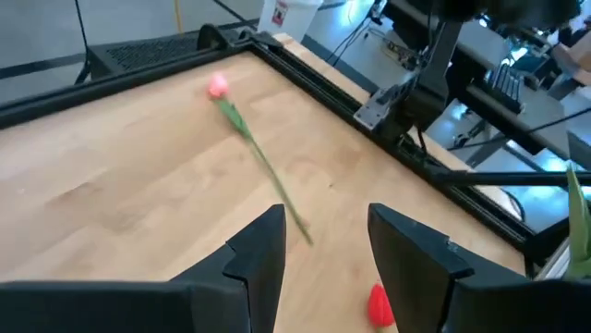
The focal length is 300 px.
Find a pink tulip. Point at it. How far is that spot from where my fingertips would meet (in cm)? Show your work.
Where the fingertips would meet: pixel (325, 222), depth ≈ 11.0 cm
Pink tulip: pixel (218, 89), depth ≈ 52.3 cm
Ahead = object depth - fingertip depth = 52.3 - 11.0 = 41.3 cm
Right of the fingertips ≈ -14.9 cm
Down from the fingertips ≈ -16.0 cm
Straight-line distance = √(ahead² + right² + down²) = √(41.3² + (-14.9)² + (-16.0)²) = 46.7 cm
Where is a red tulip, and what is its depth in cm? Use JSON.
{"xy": [380, 314], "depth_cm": 35.9}
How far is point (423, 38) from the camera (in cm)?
101.4
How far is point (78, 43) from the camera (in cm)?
177.9
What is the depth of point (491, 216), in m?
0.611
